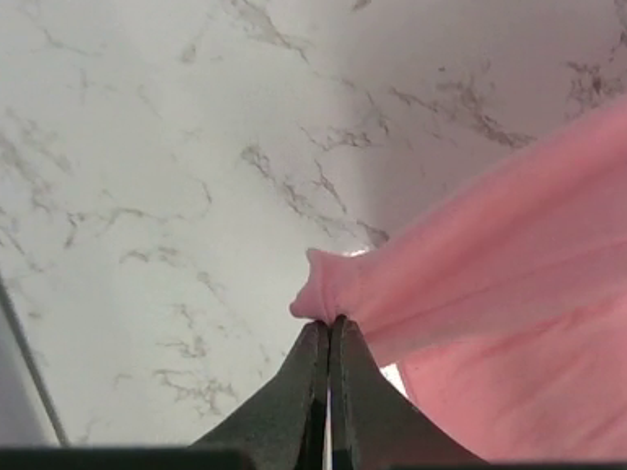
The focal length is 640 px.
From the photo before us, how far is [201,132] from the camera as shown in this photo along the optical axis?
1.336 feet

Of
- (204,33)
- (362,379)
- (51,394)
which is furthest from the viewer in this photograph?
(51,394)

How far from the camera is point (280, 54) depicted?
0.394 m

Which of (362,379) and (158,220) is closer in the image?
(362,379)

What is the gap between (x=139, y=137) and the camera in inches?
16.29

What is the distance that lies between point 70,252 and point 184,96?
0.426 ft

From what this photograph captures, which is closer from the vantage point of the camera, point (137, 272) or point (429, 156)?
point (429, 156)

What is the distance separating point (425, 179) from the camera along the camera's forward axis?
0.389 meters

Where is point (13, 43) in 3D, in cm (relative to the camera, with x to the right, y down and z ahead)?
(-19.3, -12.4, 41.9)

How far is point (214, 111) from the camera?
0.405 meters

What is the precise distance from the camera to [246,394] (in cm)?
42.3

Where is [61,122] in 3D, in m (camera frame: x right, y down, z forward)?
(-0.163, -0.073, 0.420)

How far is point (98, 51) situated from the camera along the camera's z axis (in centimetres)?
41.1

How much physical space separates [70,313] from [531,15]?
34.9cm

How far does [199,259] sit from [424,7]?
8.22 inches

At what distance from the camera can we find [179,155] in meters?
0.411

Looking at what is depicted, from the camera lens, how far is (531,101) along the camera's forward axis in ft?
1.229

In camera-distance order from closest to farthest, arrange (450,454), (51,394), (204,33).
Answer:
(450,454) → (204,33) → (51,394)

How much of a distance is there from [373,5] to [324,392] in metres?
0.327

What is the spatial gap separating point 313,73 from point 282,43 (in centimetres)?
2.7

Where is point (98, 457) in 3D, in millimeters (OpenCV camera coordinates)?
(-11, 12, 34)

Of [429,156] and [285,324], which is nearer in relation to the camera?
[429,156]

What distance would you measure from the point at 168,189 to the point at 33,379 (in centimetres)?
17.1
